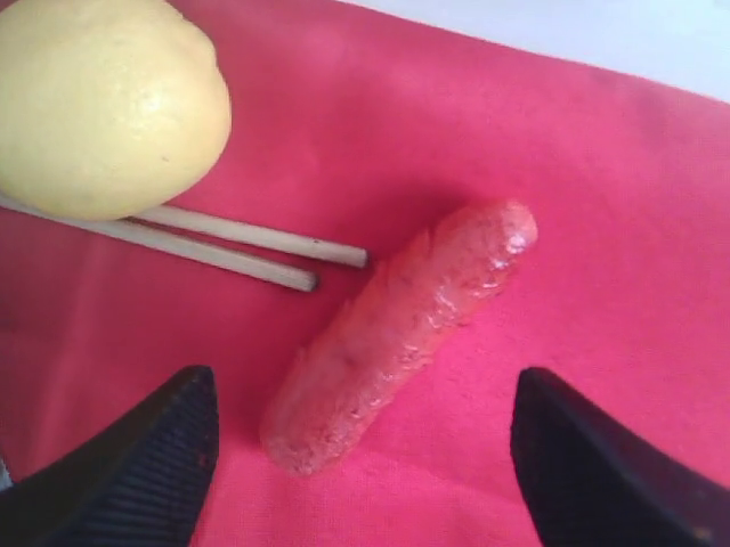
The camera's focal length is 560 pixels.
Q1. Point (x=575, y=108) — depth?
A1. 6.3 inches

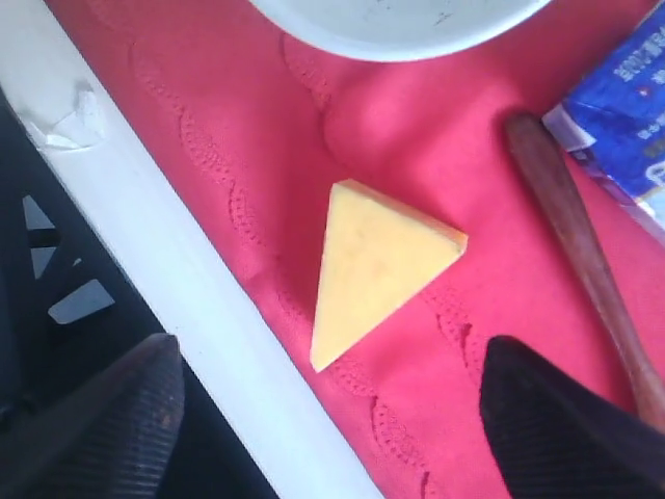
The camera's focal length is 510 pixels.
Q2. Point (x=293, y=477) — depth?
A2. 8.9 inches

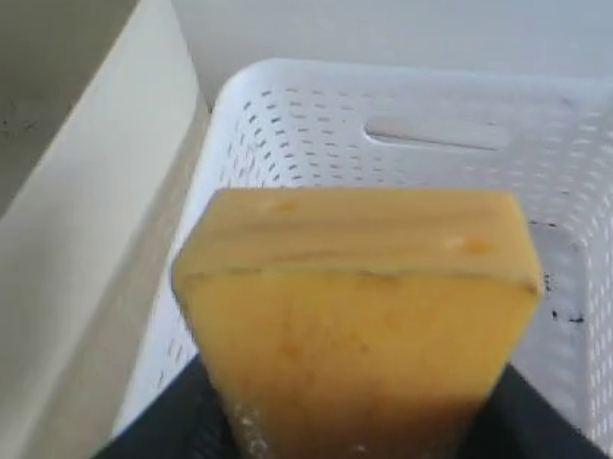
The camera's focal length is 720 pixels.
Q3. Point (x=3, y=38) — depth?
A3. 13.4 inches

